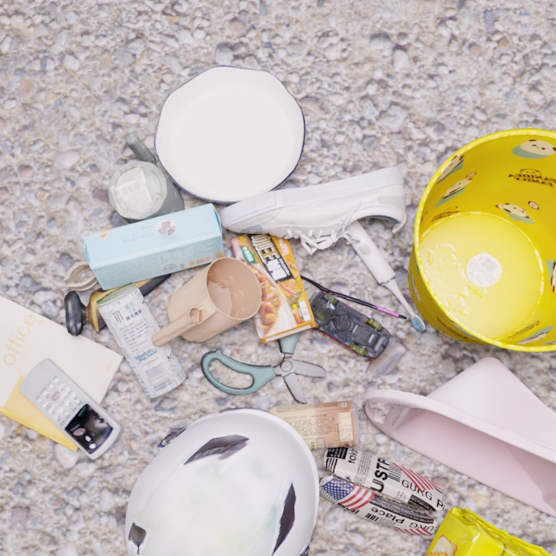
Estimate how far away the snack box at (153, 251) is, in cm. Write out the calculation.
Edge pixels: (88, 265), (222, 230)
Physical size ≈ 17.9 cm
Apparent size = sqrt((222 - 88)^2 + (265 - 230)^2) = 138 px
Focal length ≈ 710 px
Depth = focal length * physical size / apparent size = 710 * 17.9 / 138 = 92.1 cm
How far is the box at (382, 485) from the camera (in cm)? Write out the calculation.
Edge pixels: (324, 460), (443, 507)
Physical size ≈ 16.3 cm
Apparent size = sqrt((443 - 324)^2 + (507 - 460)^2) = 128 px
Depth = focal length * physical size / apparent size = 710 * 16.3 / 128 = 90.4 cm
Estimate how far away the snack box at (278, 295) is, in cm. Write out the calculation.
Edge pixels: (258, 234), (289, 335)
Physical size ≈ 14.1 cm
Apparent size = sqrt((289 - 258)^2 + (335 - 234)^2) = 106 px
Depth = focal length * physical size / apparent size = 710 * 14.1 / 106 = 94.4 cm
